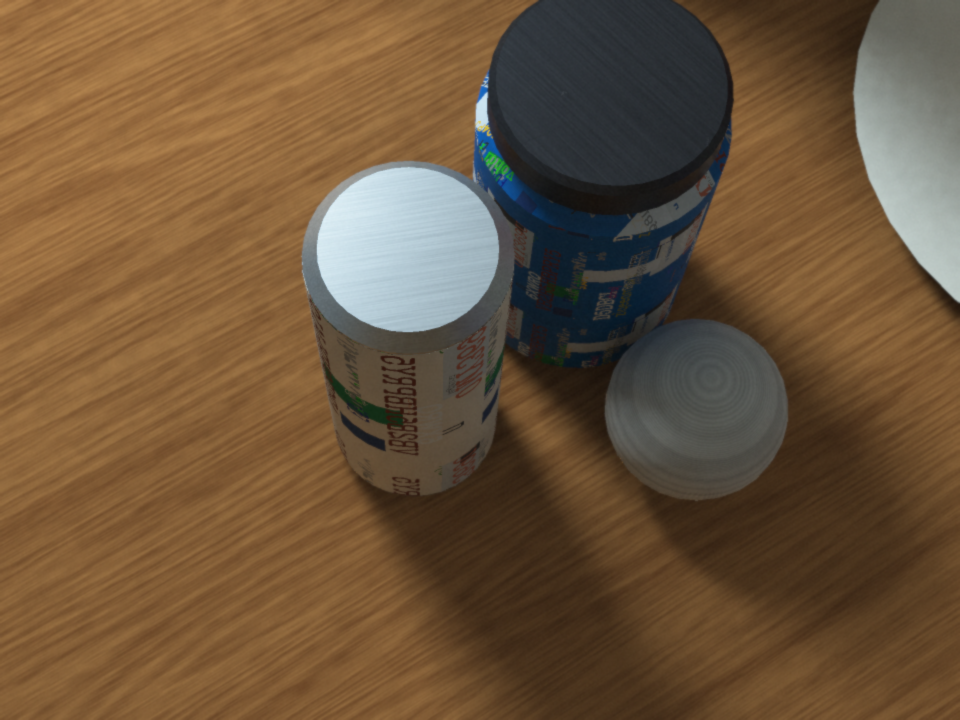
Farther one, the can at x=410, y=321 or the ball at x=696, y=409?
The ball
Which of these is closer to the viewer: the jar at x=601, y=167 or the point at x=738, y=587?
The jar at x=601, y=167
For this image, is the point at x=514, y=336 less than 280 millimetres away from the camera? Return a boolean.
False
